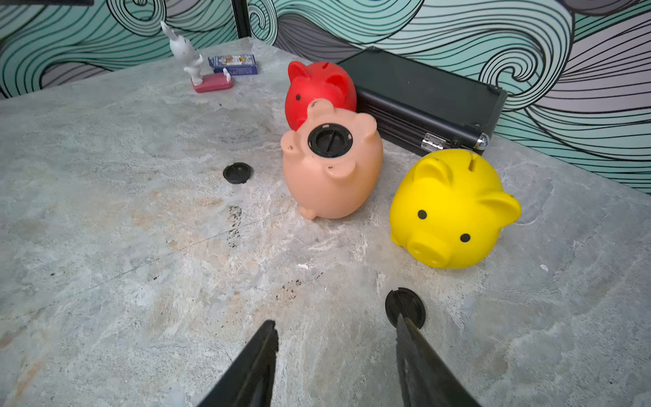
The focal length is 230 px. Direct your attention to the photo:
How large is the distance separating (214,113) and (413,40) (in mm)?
423

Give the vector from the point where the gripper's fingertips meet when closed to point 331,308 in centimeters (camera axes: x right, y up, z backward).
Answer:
(0.0, -4.3, -11.9)

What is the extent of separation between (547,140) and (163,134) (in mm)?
674

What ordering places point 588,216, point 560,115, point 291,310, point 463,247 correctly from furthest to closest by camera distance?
point 560,115 > point 588,216 > point 291,310 > point 463,247

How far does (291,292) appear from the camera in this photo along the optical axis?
22.0cm

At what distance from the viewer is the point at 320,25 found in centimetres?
58.1

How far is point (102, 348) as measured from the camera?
7.07 inches

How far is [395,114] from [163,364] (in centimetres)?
37.7

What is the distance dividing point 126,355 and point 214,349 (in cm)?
6.6

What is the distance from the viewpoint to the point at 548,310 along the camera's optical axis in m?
0.23

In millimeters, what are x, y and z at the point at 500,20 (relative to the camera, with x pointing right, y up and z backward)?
(290, 290, -392)

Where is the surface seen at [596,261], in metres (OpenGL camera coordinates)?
(0.322, -0.069, -0.277)

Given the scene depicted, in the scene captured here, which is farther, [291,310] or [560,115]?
[560,115]

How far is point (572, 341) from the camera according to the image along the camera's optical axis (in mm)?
217

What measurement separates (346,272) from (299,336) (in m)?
0.07

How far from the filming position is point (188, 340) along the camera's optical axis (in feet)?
0.62

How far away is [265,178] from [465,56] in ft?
1.45

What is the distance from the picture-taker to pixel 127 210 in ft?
0.86

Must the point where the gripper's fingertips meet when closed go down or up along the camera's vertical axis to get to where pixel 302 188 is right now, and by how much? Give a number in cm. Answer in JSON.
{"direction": "up", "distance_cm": 6.3}

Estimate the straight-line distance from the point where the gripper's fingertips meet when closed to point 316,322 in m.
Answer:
0.12

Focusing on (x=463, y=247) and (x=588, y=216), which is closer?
(x=463, y=247)

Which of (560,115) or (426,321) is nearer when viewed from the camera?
(426,321)

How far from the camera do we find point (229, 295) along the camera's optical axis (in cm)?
21.3

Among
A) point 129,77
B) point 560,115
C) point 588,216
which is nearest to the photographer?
point 588,216

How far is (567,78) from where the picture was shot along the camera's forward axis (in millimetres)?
378

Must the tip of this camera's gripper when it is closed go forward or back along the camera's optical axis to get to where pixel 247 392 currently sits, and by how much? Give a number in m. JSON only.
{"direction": "back", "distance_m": 0.025}

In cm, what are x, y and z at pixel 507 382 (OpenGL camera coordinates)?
(14.8, -14.2, -19.2)
